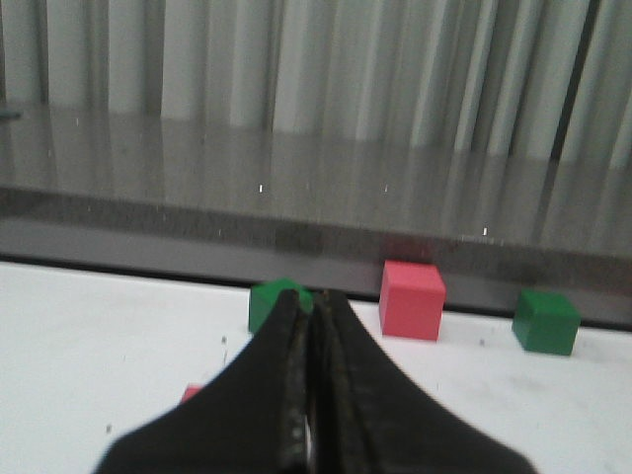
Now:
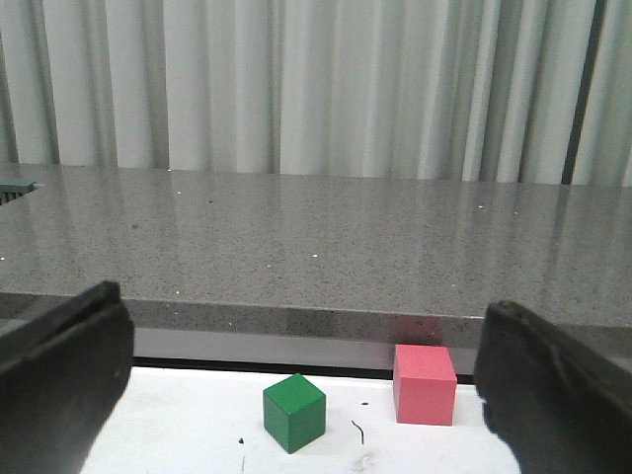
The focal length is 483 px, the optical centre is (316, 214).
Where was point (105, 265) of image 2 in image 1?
[90, 175]
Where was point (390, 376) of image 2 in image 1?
[377, 298]
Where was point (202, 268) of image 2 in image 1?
[192, 186]
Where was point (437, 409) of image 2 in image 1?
[424, 320]
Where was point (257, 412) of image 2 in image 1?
[241, 318]
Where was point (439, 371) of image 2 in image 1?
[428, 283]
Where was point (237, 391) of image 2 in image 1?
[221, 300]
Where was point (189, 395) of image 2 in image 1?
[171, 300]
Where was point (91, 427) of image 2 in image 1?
on the gripper
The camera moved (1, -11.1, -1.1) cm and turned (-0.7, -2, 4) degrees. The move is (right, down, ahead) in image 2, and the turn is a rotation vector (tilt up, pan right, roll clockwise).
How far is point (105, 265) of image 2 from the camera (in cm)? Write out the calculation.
Match in image 1: (90, 175)
Lens distortion: small
Corrected for the turn = (90, 175) rotated by (0.7, 2, -4) degrees = (108, 185)
Parallax in y = 185 - 265 = -80 px
Pixels from centre = 185 - 214 = -29 px
Depth = (focal length · move down - pixels from centre · move ahead) / parallax = (483 · (-11.1) - (-29) · (-1.1)) / (-80) = (-5361.3 - 31.9) / (-80) = -5393.2 / (-80) = 67.4 cm
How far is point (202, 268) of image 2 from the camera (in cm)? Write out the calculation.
Match in image 1: (192, 186)
Lens distortion: small
Corrected for the turn = (192, 186) rotated by (0.7, 2, -4) degrees = (208, 188)
Parallax in y = 188 - 268 = -80 px
Pixels from centre = 188 - 214 = -26 px
Depth = (focal length · move down - pixels from centre · move ahead) / parallax = (483 · (-11.1) - (-26) · (-1.1)) / (-80) = (-5361.3 - 28.6) / (-80) = -5389.9 / (-80) = 67.4 cm
